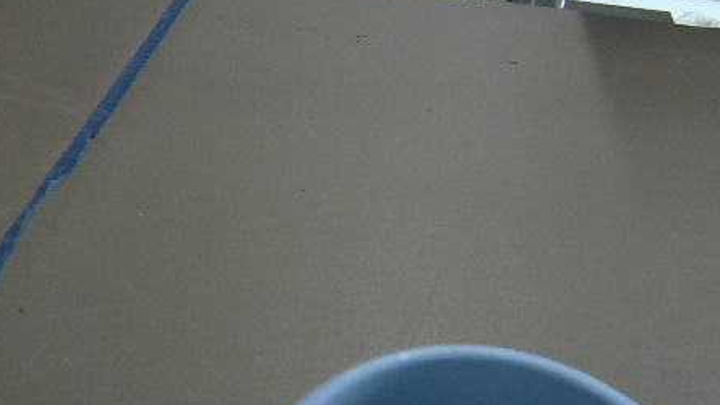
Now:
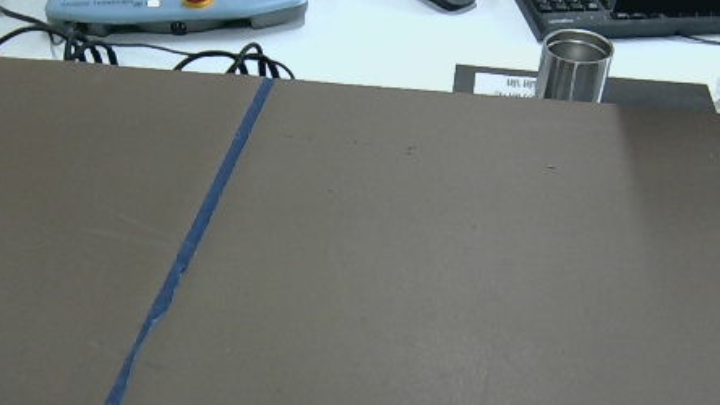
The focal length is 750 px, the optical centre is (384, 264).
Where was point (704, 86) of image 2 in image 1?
[666, 13]
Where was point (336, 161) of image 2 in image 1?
[276, 42]
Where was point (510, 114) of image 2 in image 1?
[469, 12]
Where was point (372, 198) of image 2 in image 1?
[315, 78]
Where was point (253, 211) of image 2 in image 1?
[179, 83]
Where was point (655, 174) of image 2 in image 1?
[624, 72]
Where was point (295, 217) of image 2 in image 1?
[228, 92]
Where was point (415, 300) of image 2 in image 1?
[363, 174]
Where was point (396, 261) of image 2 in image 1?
[342, 137]
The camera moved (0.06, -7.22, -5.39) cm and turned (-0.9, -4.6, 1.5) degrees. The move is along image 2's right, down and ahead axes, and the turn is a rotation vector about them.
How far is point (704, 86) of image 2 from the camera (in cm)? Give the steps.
Same point in image 1: (666, 13)
Lens distortion: small
Without the rotation = (666, 13) rotated by (0.9, 4.6, -1.5) degrees = (732, -17)
Shift in y = -17 - 86 = -103 px
Pixels from centre = -17 - 264 = -281 px
Depth = (focal length × move down - pixels from centre × move ahead) / shift = (750 × (-7.22) - (-281) × (-5.39)) / (-103) = (-5415 - 1514.59) / (-103) = -6929.59 / (-103) = 67.3 cm
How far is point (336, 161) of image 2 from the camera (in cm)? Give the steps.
Same point in image 1: (276, 42)
Lens distortion: small
Without the rotation = (276, 42) rotated by (0.9, 4.6, -1.5) degrees = (331, 33)
Shift in y = 33 - 161 = -128 px
Pixels from centre = 33 - 264 = -231 px
Depth = (focal length × move down - pixels from centre × move ahead) / shift = (750 × (-7.22) - (-231) × (-5.39)) / (-128) = (-5415 - 1245.09) / (-128) = -6660.09 / (-128) = 52.0 cm
